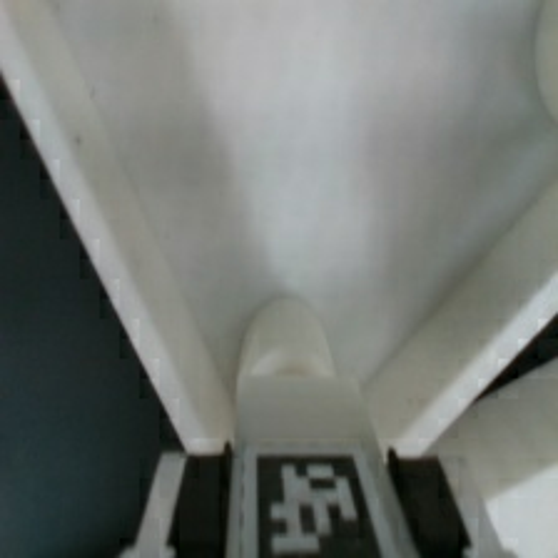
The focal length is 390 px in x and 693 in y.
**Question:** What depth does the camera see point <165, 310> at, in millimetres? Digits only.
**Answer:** 122

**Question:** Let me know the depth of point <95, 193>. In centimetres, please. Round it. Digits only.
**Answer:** 11

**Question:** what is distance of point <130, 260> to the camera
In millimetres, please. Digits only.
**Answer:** 113

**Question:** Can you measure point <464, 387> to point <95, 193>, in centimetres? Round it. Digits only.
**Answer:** 11

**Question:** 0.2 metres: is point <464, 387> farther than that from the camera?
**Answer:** no

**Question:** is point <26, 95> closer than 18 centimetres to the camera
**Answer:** yes

